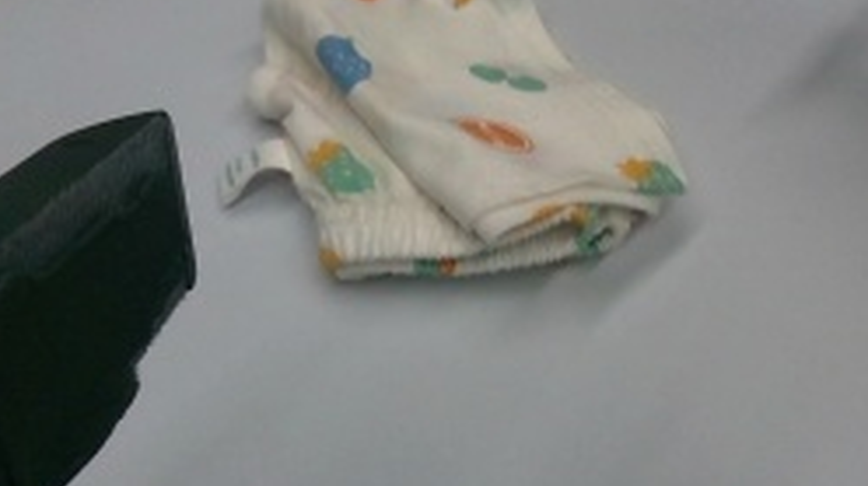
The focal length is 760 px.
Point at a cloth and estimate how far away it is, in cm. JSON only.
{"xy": [477, 162], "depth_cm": 23.8}
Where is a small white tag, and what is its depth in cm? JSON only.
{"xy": [267, 159], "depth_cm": 26.0}
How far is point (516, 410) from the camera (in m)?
0.209
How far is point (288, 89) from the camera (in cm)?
28.0
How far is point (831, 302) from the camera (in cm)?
24.6
